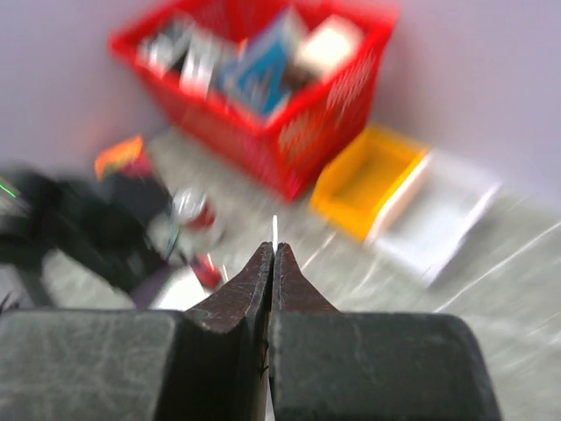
> depth of the spot at pixel column 507, row 398
In centimeters, please. No need to be exact. Number only.
45
> The spot at pixel column 499, row 75 is how far from the spot at pixel column 507, row 398 (centimeters)? No need to be exact. Number only.
45
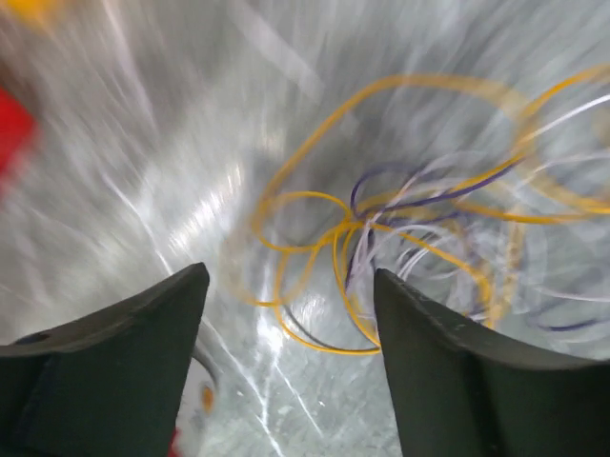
> depth of the spot at pixel column 473, row 112
In centimeters, please. No need to be exact. Number only.
18
> The spot at pixel column 473, row 112 is how far from the spot at pixel column 193, row 240 (centimeters)? No need to be exact. Number only.
16
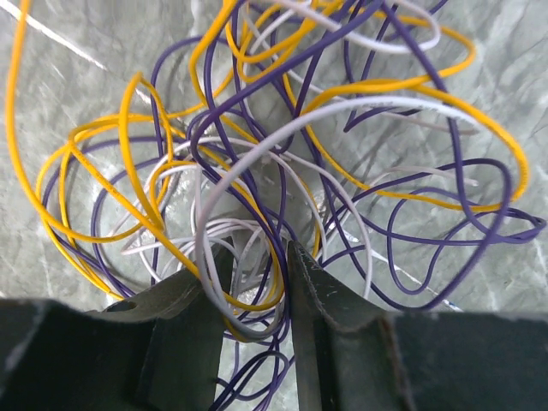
> depth of the spot at pixel column 306, row 391
In centimeters, please. No need to be exact. Number only.
8
> The spot at pixel column 39, row 173 is how far from the spot at pixel column 285, row 273 (centimeters)? No need to be exact. Number only.
12
